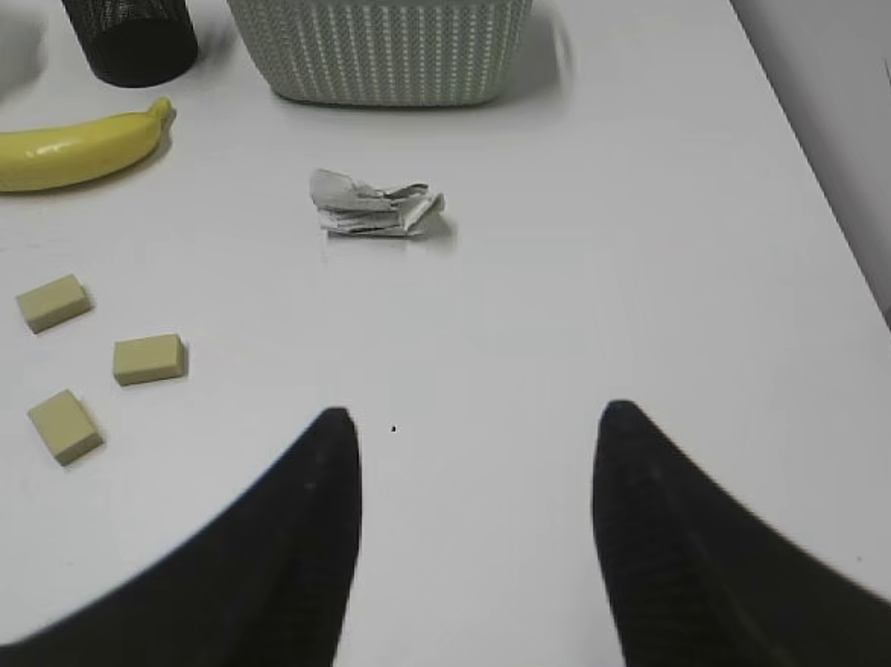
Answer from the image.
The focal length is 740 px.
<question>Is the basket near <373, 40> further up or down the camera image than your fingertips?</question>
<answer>The basket near <373, 40> is further up in the camera image.</answer>
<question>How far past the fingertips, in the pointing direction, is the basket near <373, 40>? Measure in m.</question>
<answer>Looks like 0.392 meters.</answer>
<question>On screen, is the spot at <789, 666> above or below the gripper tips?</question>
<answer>In the 2D image, the spot at <789, 666> is below the gripper tips.</answer>
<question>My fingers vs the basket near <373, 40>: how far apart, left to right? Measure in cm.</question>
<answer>Should be 6.0 centimeters to the left.</answer>
